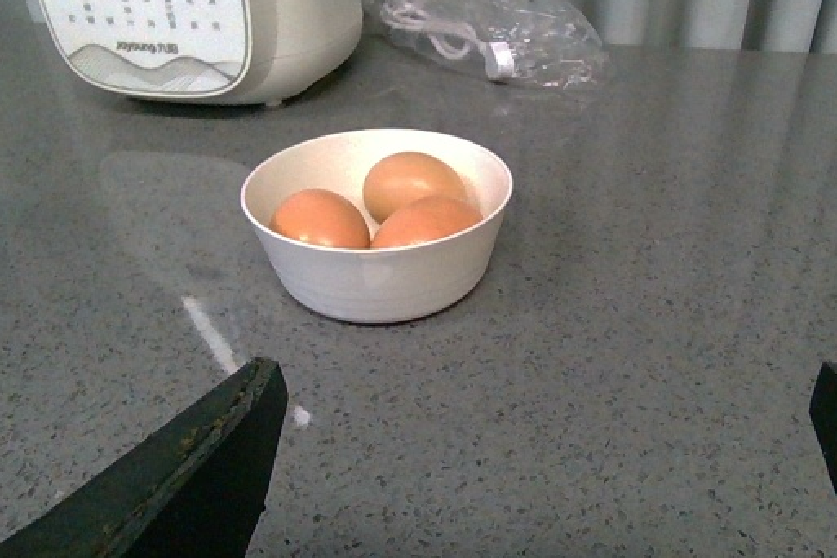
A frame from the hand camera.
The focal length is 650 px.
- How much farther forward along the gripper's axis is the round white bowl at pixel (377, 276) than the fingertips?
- That'd be 5 in.
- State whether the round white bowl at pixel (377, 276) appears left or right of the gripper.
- Confirmed: left.
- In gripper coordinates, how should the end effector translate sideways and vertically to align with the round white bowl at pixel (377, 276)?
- You'd move 2 in to the left and 3 in down.
